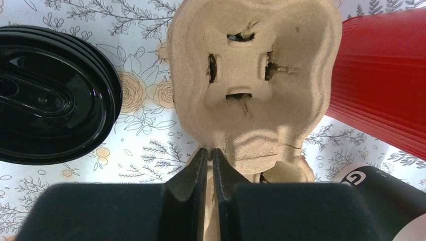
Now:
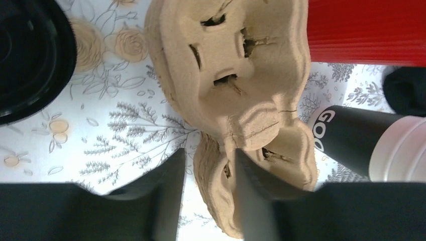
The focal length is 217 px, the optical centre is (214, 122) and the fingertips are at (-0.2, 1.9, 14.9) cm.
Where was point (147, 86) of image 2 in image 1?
[177, 128]
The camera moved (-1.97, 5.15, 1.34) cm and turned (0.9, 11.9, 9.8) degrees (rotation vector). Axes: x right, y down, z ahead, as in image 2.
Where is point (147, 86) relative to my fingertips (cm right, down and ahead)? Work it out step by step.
Same point in image 1: (177, 128)
Lens distortion: small
Corrected for the turn = (177, 128) rotated by (-0.9, -11.9, -9.8) degrees = (130, 142)
Parallax in y = 142 - 86 = 56 px
Pixels from centre = 142 - 122 = 20 px
Depth = (focal length · move down - pixels from centre · move ahead) / parallax = (217 · 5.15 - 20 · 1.34) / 56 = (1117.55 - 26.8) / 56 = 1090.75 / 56 = 19.5 cm
Right of the camera = (x - centre x) · depth / focal length = (147 - 214) · 19.5 / 217 = -6.0 cm
Down from the camera = (y - centre y) · depth / focal length = (86 - 122) · 19.5 / 217 = -3.2 cm
From the fingertips = (right, down, depth) - fingertips = (-6.0, -3.2, 19.5) - (-0.2, 1.9, 14.9) = (-5.8, -5.1, 4.6) cm
Would closing now pinch that exact spot? no
